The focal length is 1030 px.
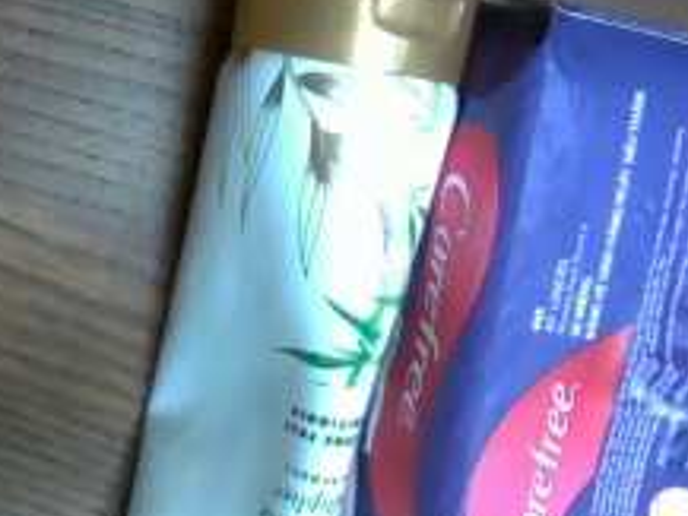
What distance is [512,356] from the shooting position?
20.4cm

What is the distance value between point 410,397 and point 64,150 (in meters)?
0.09

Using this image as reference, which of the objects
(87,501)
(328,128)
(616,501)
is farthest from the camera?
(87,501)

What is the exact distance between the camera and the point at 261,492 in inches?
8.13

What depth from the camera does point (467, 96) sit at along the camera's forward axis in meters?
0.21

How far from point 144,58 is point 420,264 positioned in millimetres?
77

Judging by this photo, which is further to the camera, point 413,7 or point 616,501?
point 616,501

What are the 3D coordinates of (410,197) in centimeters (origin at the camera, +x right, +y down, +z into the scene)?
(1.2, -1.1, 20.1)

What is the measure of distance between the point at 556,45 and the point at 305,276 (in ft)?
0.21

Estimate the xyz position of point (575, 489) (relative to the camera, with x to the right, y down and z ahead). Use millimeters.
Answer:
(47, 47, 212)

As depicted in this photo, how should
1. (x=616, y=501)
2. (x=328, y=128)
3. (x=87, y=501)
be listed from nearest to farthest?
(x=328, y=128) < (x=616, y=501) < (x=87, y=501)

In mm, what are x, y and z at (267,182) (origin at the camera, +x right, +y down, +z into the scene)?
(-15, -14, 198)

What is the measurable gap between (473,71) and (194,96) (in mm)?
64

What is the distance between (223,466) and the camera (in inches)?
8.28

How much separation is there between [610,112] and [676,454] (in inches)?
2.84

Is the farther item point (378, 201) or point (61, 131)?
point (61, 131)

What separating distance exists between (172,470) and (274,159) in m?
0.07

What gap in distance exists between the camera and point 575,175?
0.667 feet

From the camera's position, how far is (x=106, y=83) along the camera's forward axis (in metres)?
0.23

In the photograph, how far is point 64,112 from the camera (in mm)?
224

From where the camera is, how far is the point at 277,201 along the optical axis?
197 mm

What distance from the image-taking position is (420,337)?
0.21 m

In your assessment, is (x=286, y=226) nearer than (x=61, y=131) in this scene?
Yes
